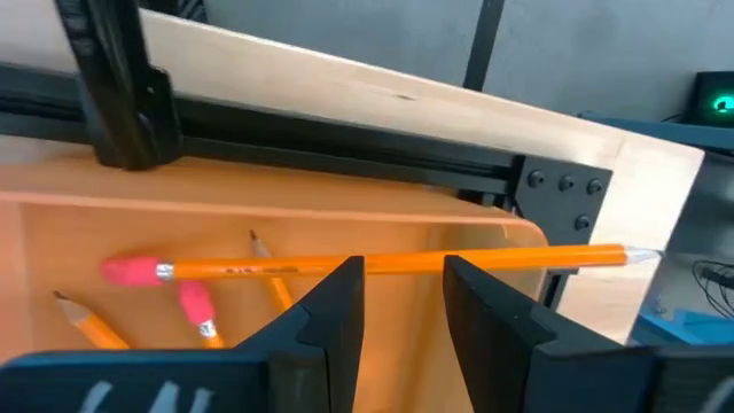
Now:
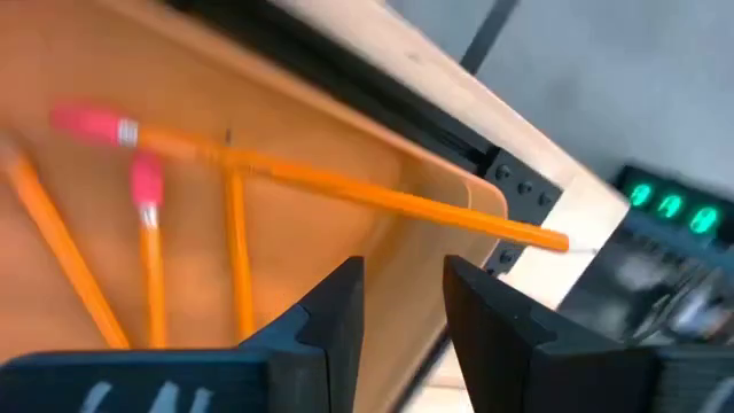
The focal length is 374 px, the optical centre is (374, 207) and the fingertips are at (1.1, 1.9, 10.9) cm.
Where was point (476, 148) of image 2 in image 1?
[499, 165]
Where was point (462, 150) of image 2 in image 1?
[485, 170]
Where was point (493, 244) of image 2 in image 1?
[541, 275]
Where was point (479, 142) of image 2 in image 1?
[501, 158]
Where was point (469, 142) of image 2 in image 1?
[489, 162]
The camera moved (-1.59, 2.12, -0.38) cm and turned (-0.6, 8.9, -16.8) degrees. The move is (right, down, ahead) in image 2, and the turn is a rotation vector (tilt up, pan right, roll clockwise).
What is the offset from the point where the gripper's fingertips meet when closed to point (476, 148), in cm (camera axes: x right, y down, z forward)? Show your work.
Same point in image 1: (499, 165)
Lens distortion: small
With the camera's turn undone = (499, 165) rotated by (0.6, -8.9, 16.8) degrees = (445, 191)
Parallax in y = 191 − 148 = 43 px
Pixels from centre = 191 − 207 = -16 px
Depth = (focal length × move down − pixels from centre × move ahead) / parallax = (374 × 2.12 − (-16) × (-0.38)) / 43 = (792.88 − 6.08) / 43 = 786.8 / 43 = 18.3 cm
Right of the camera = (x − centre x) × depth / focal length = (476 − 374) × 18.3 / 374 = 5.0 cm
Down from the camera = (y − centre y) × depth / focal length = (148 − 207) × 18.3 / 374 = -2.9 cm
Offset = (right, down, depth) − fingertips = (5.0, -2.9, 18.3) − (1.1, 1.9, 10.9) = (3.9, -4.8, 7.4) cm
If I closed now, would that point be between the fingertips? no
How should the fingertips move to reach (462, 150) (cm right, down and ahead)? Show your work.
Same point in image 1: (485, 170)
Lens distortion: small
With the camera's turn undone = (485, 170) rotated by (0.6, -8.9, 16.8) degrees = (431, 192)
Parallax in y = 192 − 150 = 42 px
Pixels from centre = 192 − 207 = -15 px
Depth = (focal length × move down − pixels from centre × move ahead) / parallax = (374 × 2.12 − (-15) × (-0.38)) / 42 = (792.88 − 5.7) / 42 = 787.18 / 42 = 18.7 cm
Right of the camera = (x − centre x) × depth / focal length = (462 − 374) × 18.7 / 374 = 4.4 cm
Down from the camera = (y − centre y) × depth / focal length = (150 − 207) × 18.7 / 374 = -2.8 cm
Offset = (right, down, depth) − fingertips = (4.4, -2.8, 18.7) − (1.1, 1.9, 10.9) = (3.3, -4.7, 7.8) cm
If I closed now, would that point be between the fingertips? no
